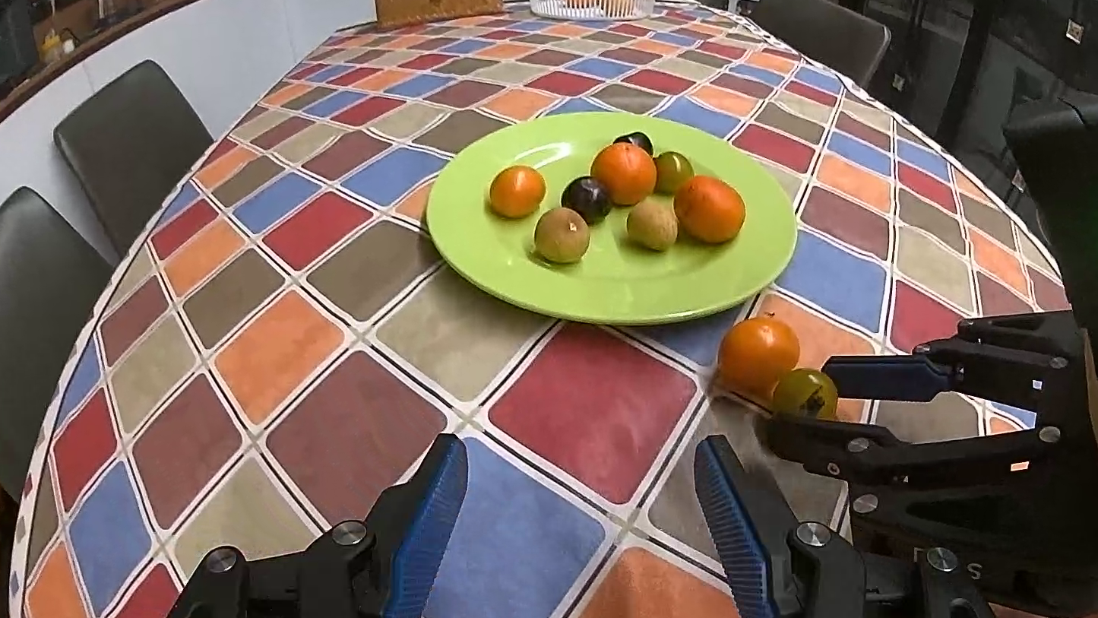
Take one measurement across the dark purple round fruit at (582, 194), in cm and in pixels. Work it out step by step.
Actual span ≈ 2.8 cm
Opposite edges: (568, 184), (608, 212)
Apparent span = √((608 − 568)² + (212 − 184)²) = 49 px
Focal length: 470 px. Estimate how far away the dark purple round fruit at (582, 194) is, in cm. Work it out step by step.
Depth = focal length × actual span ÷ apparent span = 470 × 2.8 ÷ 49 = 26.9 cm
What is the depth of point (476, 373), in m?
0.203
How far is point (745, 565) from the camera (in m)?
0.077
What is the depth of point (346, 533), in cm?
7.4
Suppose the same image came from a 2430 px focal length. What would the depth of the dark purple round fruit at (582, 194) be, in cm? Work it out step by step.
Depth = focal length × actual span ÷ apparent span = 2430 × 2.8 ÷ 49 = 138.9 cm
